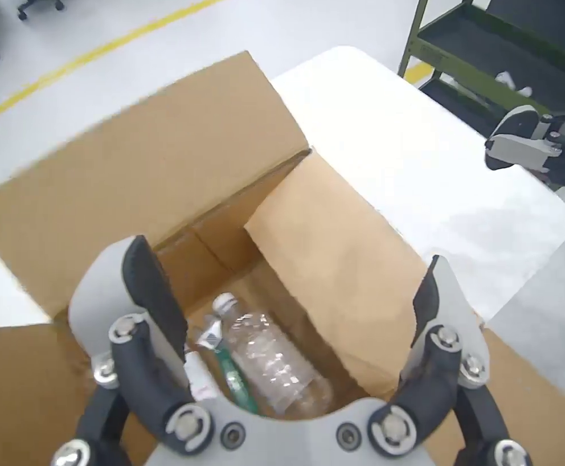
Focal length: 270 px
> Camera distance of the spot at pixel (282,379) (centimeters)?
34.7 cm
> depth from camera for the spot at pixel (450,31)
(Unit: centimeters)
93.5 cm
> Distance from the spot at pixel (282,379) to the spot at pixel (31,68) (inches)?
98.8 in
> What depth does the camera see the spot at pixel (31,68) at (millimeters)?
1743 mm
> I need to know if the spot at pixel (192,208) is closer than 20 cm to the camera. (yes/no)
no
